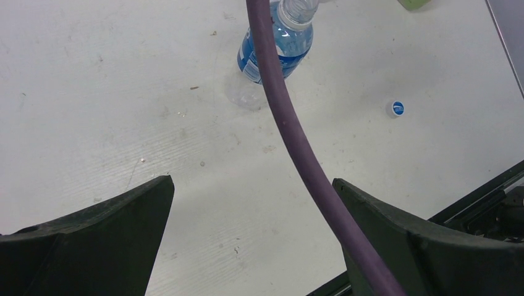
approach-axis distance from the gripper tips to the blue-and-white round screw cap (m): 0.29
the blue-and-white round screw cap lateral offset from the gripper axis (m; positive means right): 0.25
